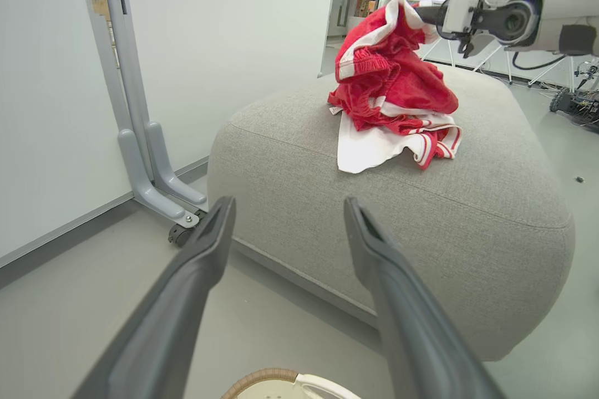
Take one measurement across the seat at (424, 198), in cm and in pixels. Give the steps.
Physical span ~ 51.0 cm
Edges: (218, 132), (575, 247)
Span in pixels = sqrt((575 - 218)**2 + (247 - 132)**2) = 375 px
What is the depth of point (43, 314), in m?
0.477
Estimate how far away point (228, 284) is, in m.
0.570
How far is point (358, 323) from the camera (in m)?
0.527
